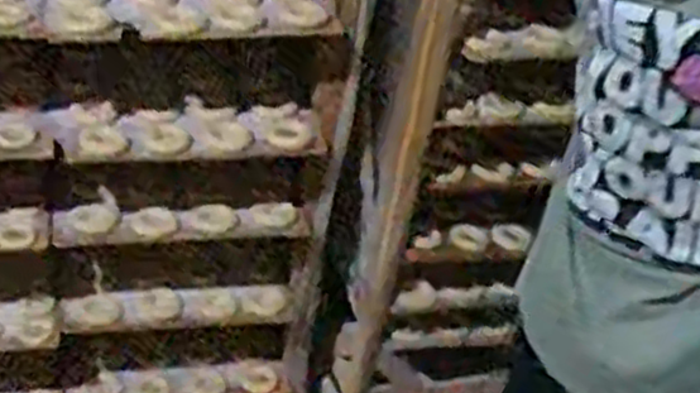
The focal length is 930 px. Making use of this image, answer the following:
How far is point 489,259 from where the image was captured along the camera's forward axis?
1.742m

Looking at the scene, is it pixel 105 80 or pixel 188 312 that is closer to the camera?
pixel 105 80

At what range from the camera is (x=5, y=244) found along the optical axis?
143.9 centimetres

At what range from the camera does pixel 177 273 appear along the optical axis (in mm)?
1599

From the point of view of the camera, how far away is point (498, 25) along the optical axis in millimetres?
1470

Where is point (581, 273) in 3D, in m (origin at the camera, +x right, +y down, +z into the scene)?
(0.275, 0.092, 1.136)

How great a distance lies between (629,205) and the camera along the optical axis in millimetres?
1060

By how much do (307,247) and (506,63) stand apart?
0.456 metres

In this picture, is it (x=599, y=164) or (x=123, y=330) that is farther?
(x=123, y=330)

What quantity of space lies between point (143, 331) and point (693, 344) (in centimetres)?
93.6

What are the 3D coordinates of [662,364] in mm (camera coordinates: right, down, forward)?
(354, 192, 1087)

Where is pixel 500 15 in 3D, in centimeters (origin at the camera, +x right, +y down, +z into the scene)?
(22.9, -27.6, 146.0)

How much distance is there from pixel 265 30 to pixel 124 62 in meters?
0.221

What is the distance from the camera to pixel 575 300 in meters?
1.153

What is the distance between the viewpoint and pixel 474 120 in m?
1.565

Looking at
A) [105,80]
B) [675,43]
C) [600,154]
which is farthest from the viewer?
[105,80]

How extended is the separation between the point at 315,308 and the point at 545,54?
0.600 metres

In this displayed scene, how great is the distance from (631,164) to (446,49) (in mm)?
508

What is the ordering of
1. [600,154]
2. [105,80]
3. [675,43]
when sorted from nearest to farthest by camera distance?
1. [675,43]
2. [600,154]
3. [105,80]

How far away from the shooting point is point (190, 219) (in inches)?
60.44

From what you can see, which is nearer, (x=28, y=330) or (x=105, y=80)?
(x=105, y=80)

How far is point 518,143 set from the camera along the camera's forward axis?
162.4 cm

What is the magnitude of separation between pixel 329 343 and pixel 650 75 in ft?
3.174
